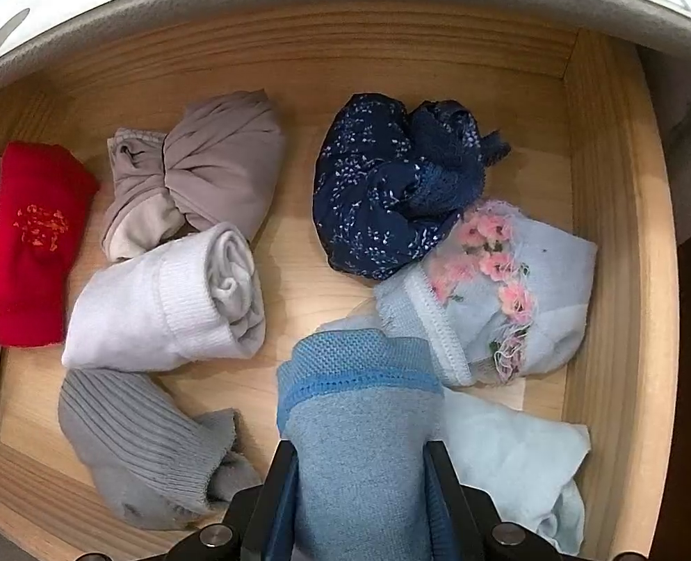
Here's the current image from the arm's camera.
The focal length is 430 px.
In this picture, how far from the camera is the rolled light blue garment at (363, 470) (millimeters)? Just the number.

96

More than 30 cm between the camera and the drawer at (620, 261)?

no

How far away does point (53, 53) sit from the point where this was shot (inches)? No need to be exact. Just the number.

4

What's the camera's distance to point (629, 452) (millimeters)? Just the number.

96

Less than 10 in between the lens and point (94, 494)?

yes

